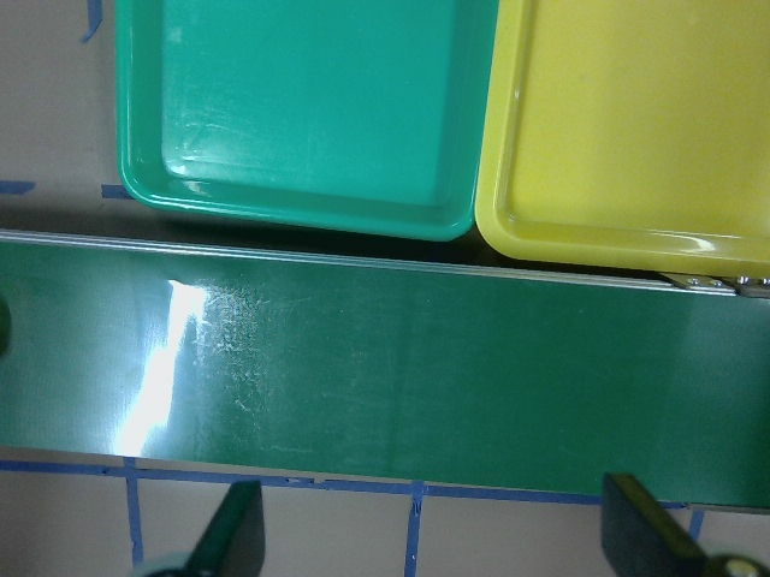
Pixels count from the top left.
The TCP must translate sideways to align with the green tray seen at 327,114, by 0.054 meters left.
The approach-axis offset between the TCP and the green tray seen at 327,114 is 0.249 meters.
In the eye-in-hand camera, the up/down gap between the gripper's aim and the green tray seen at 327,114 is 0.153 meters up.
